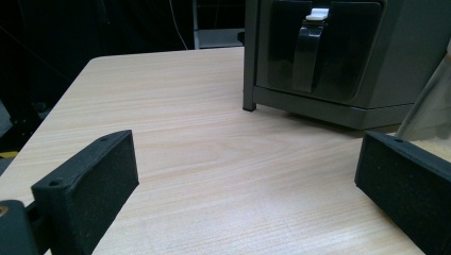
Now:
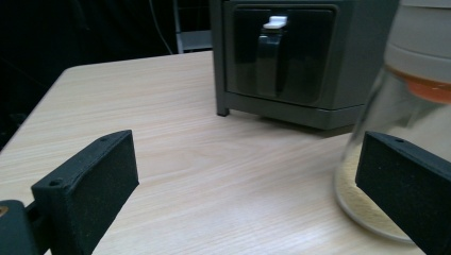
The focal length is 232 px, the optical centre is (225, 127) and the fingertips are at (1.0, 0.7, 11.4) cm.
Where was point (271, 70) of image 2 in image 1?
[310, 65]
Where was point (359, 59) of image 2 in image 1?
[403, 56]
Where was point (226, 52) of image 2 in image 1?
[258, 46]
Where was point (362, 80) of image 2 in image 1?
[403, 79]
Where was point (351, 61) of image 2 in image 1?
[394, 57]
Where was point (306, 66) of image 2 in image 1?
[346, 62]
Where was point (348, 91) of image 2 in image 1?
[387, 90]
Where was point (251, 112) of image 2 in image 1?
[279, 107]
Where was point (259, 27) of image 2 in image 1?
[301, 18]
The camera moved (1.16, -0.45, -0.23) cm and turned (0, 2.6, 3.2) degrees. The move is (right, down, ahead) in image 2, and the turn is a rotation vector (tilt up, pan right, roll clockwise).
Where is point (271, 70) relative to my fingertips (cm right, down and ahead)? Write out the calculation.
Match in image 1: (310, 65)
Lens distortion: small
Without the rotation = (310, 65) rotated by (0, -2.6, -3.2) degrees = (295, 62)
Disparity in x = 295 - 271 = 24 px
Pixels from centre = 295 - 225 = 70 px
Depth = (focal length · move right - pixels from centre · move ahead) / disparity = (232 · 1.16 - 70 · (-0.23)) / 24 = (269.12 - (-16.1)) / 24 = 285.22 / 24 = 11.9 cm
Right of the camera = (x - centre x) · depth / focal length = (271 - 225) · 11.9 / 232 = 2.4 cm
Down from the camera = (y - centre y) · depth / focal length = (70 - 127) · 11.9 / 232 = -2.9 cm
From the fingertips = (right, down, depth) - fingertips = (2.4, -2.9, 11.9) - (1.0, 0.7, 11.4) = (1.4, -3.6, 0.5) cm
Between the fingers? no
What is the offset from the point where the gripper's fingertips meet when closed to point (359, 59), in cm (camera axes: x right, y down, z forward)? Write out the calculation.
Match in image 1: (403, 56)
Lens distortion: small
Without the rotation = (403, 56) rotated by (0, -2.6, -3.2) degrees = (383, 49)
Disparity in x = 383 - 359 = 24 px
Pixels from centre = 383 - 225 = 158 px
Depth = (focal length · move right - pixels from centre · move ahead) / disparity = (232 · 1.16 - 158 · (-0.23)) / 24 = (269.12 - (-36.34)) / 24 = 305.46 / 24 = 12.7 cm
Right of the camera = (x - centre x) · depth / focal length = (359 - 225) · 12.7 / 232 = 7.3 cm
Down from the camera = (y - centre y) · depth / focal length = (59 - 127) · 12.7 / 232 = -3.7 cm
From the fingertips = (right, down, depth) - fingertips = (7.3, -3.7, 12.7) - (1.0, 0.7, 11.4) = (6.3, -4.4, 1.3) cm
Between the fingers? no
